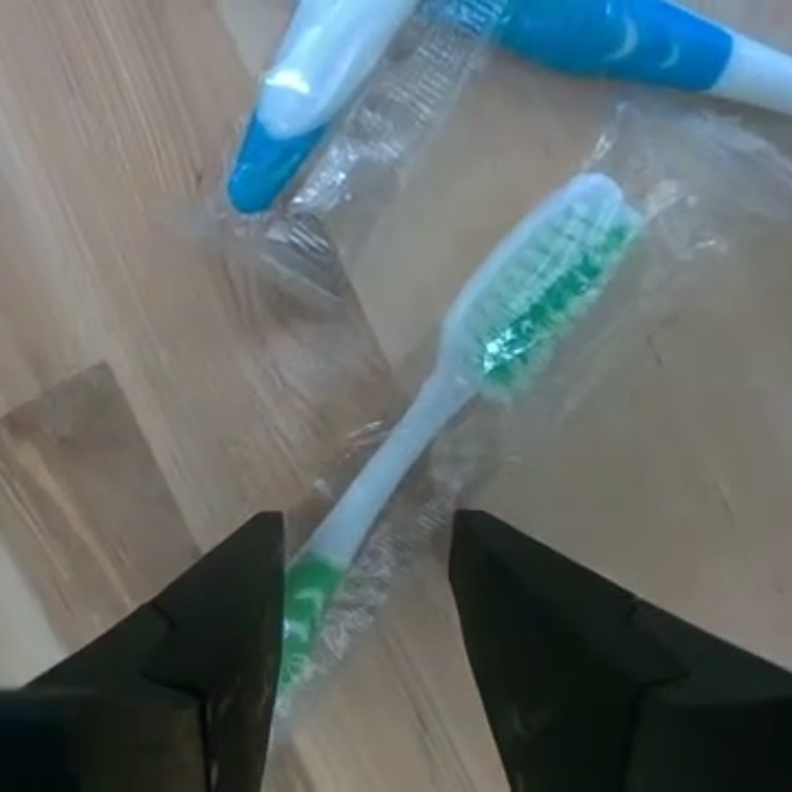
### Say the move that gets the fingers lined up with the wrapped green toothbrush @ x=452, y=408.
0.011 m right, 0.017 m up

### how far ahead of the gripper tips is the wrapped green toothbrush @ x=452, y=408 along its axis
Approximately 0.005 m

